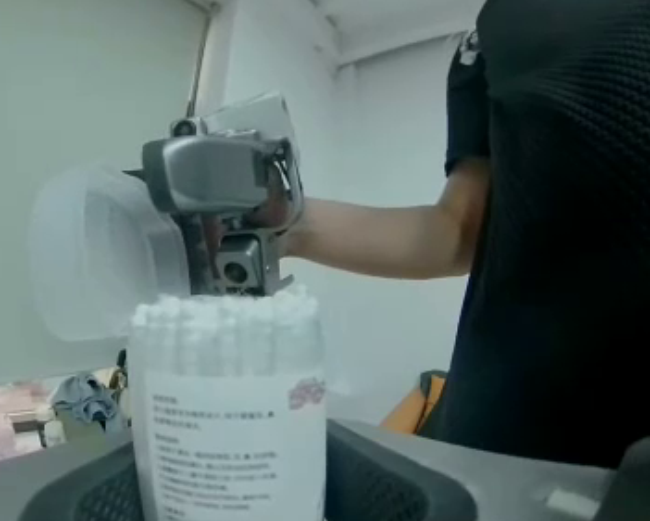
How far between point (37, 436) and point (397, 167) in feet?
7.77

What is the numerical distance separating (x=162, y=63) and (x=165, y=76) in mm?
71

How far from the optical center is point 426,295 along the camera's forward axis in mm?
1620

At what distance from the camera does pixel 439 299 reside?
158.4 centimetres

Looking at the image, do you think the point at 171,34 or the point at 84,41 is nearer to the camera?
the point at 84,41

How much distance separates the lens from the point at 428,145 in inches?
68.88

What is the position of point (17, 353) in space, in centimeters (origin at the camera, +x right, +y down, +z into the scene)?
(-108.8, 33.3, 59.2)

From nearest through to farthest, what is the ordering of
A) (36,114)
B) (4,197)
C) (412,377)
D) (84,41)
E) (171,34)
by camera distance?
(4,197) → (36,114) → (84,41) → (171,34) → (412,377)

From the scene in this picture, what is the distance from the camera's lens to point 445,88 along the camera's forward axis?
5.588 ft

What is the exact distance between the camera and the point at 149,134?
3.448ft

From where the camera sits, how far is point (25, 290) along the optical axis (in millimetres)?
633

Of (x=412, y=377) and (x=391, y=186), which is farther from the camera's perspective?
(x=391, y=186)

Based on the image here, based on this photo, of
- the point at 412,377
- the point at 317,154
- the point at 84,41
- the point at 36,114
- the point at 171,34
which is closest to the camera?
the point at 36,114

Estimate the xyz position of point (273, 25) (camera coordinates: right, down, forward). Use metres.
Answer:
(-0.230, -1.413, 1.398)

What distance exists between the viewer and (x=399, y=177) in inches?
71.98

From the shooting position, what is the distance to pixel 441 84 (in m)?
1.71

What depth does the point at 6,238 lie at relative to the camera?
0.57 m

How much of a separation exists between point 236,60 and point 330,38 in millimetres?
1000

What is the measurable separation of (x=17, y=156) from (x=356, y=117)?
6.569 feet

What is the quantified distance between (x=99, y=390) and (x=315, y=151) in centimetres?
171.8

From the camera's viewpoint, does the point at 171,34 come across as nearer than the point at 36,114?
No

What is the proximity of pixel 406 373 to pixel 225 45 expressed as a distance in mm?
2040

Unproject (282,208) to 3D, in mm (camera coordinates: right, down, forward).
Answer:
(-28, -36, 190)
